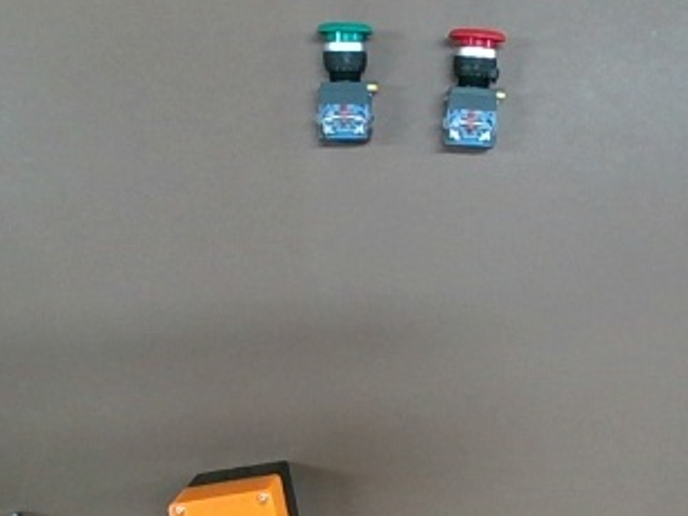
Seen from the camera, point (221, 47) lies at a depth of 62cm.
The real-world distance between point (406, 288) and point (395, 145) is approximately 10cm.
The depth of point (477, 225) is 61cm.
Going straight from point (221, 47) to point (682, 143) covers 33cm.
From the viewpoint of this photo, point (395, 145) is 61cm away.
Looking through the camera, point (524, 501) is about 62cm away.
